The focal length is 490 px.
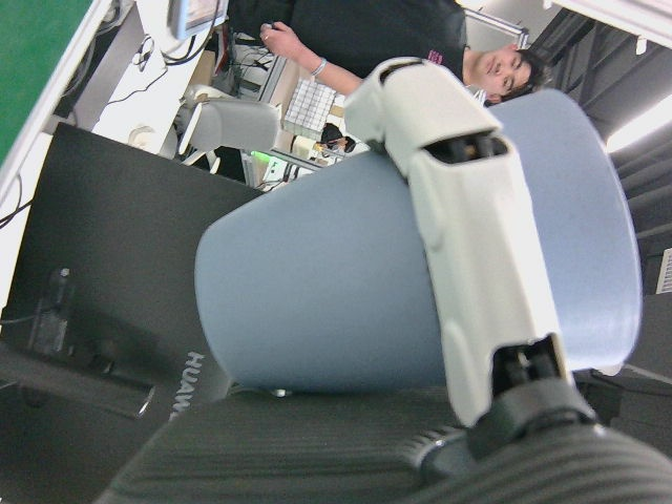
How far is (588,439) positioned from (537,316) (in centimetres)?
2.2

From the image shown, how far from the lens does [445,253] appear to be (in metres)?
0.088

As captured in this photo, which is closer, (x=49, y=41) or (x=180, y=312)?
(x=49, y=41)

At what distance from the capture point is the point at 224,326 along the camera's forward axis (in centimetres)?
11.7

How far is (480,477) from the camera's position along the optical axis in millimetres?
62

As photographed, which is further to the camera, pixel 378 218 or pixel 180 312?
pixel 180 312

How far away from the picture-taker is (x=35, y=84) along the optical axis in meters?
0.272

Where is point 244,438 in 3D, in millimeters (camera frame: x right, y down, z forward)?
(-15, 30, 80)

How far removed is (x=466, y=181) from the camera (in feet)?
0.287

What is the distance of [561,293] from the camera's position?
0.101 metres

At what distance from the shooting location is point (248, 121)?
6.640ft

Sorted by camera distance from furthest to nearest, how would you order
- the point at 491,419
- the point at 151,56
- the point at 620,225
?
the point at 151,56
the point at 620,225
the point at 491,419

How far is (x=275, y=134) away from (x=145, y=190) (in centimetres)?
159.0

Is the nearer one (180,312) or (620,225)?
(620,225)

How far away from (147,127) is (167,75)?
0.453 ft

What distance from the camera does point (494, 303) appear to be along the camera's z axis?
0.265 feet

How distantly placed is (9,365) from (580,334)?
60.1 centimetres

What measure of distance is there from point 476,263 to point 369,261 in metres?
0.025

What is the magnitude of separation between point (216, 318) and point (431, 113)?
0.224ft

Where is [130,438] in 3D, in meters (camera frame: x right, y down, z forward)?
(-0.265, 0.234, 0.622)

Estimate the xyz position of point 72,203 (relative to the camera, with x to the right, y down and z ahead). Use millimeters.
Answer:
(-328, -65, 602)

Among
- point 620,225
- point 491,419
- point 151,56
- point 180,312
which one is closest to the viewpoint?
point 491,419

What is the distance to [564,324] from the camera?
102 millimetres
